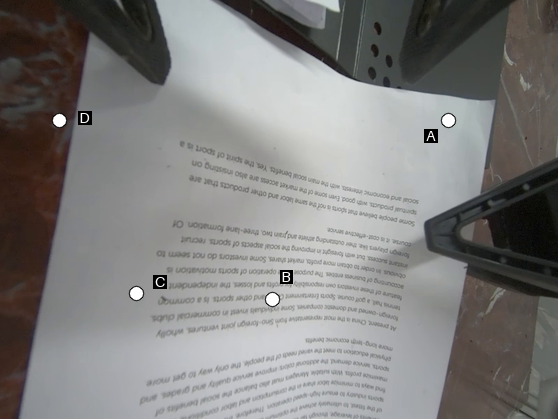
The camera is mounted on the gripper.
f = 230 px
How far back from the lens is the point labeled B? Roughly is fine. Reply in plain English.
Looks like 128 mm.
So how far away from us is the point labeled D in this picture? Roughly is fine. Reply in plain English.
Its depth is about 82 mm.
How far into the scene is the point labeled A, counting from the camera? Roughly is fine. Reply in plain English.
I'd estimate 202 mm.
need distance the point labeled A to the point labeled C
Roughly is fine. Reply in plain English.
~255 mm
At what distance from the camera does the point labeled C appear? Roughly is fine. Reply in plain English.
It's roughly 97 mm from the lens.
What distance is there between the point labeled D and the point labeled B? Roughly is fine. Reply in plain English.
Around 112 mm, point to point.
